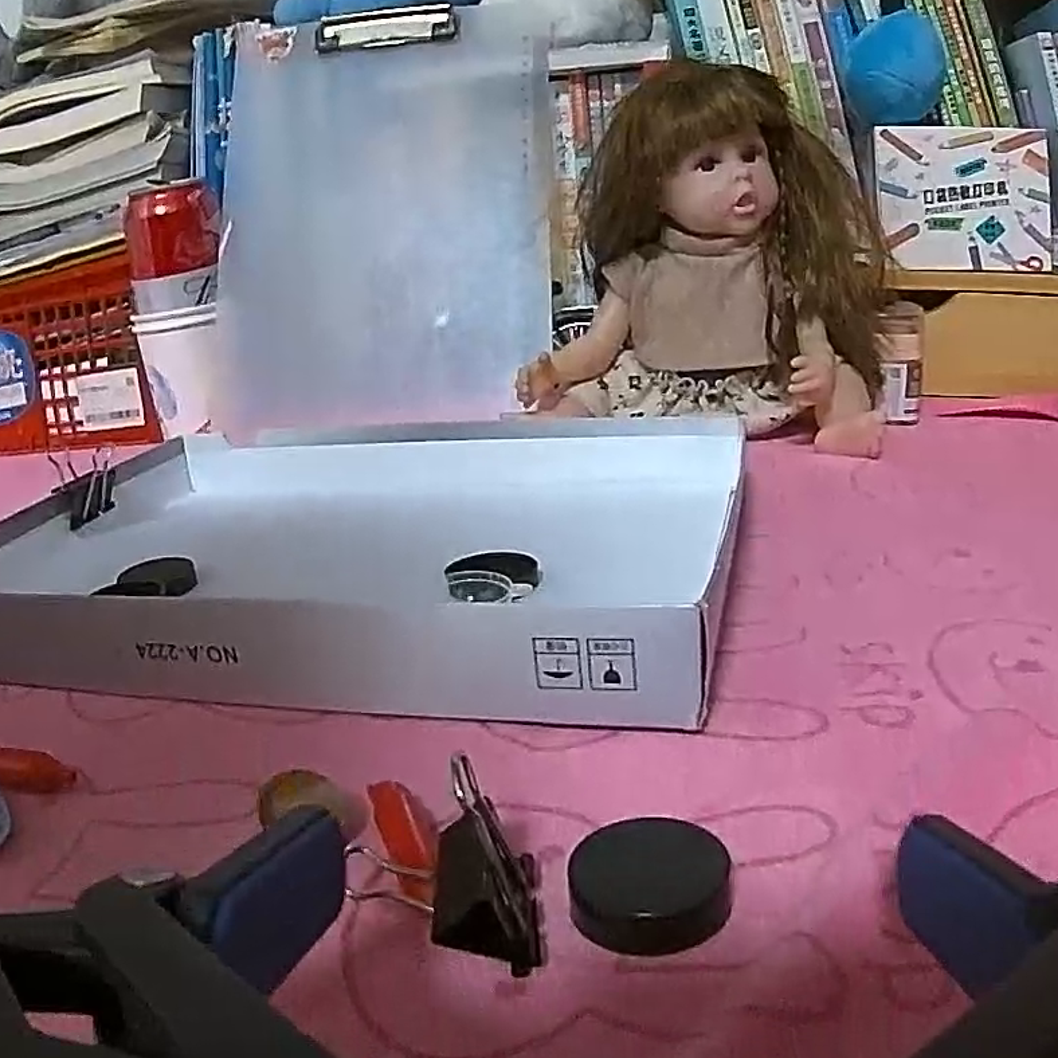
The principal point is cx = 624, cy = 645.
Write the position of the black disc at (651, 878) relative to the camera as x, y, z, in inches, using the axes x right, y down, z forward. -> [0.2, 2.4, 7.7]
